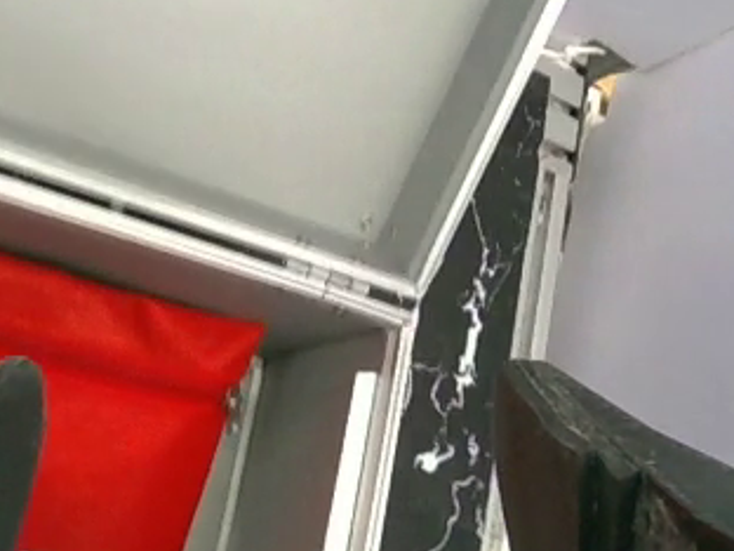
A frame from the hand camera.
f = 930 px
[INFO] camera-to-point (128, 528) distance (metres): 0.332
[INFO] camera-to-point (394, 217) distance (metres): 0.342
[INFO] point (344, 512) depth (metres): 0.302
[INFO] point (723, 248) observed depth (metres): 0.472
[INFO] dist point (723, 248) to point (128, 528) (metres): 0.317
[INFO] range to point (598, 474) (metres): 0.099
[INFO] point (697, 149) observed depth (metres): 0.510
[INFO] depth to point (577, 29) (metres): 0.554
